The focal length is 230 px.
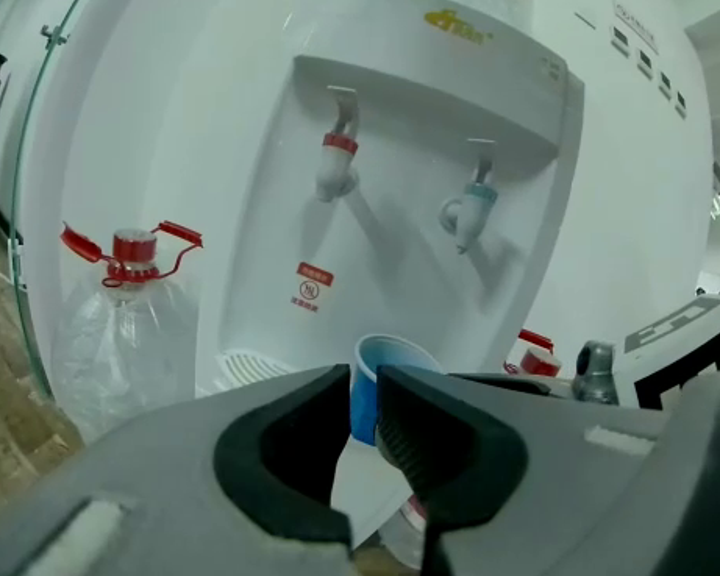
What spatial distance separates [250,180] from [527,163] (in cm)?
24.6

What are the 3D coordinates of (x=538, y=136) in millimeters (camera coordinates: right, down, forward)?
(151, -122, 145)

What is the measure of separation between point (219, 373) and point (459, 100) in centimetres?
33.7

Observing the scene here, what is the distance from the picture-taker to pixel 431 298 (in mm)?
222

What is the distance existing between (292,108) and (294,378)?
20.6 centimetres

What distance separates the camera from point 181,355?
286mm

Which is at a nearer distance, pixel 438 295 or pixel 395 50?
pixel 395 50

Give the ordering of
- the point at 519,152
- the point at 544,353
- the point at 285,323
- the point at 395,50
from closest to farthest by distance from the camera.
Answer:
the point at 395,50, the point at 519,152, the point at 285,323, the point at 544,353

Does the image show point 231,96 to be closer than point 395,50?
No

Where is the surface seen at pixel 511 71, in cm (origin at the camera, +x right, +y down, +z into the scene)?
(12.9, -17.7, 12.7)

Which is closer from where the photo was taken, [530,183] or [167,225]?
[530,183]

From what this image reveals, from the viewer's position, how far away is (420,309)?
8.88 inches

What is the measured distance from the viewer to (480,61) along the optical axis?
5.00 inches

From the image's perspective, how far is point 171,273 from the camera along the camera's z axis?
295 mm

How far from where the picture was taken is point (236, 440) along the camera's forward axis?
2.17 inches

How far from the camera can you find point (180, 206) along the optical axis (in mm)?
366

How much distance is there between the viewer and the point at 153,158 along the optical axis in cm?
36.1

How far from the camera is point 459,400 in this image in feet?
0.257

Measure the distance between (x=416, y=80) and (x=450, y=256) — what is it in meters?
0.154

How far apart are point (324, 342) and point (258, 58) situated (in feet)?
1.795

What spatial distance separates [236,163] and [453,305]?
23.8 centimetres

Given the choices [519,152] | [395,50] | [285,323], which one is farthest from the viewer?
[285,323]

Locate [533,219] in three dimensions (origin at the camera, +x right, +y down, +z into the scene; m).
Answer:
(0.156, -0.058, 0.177)
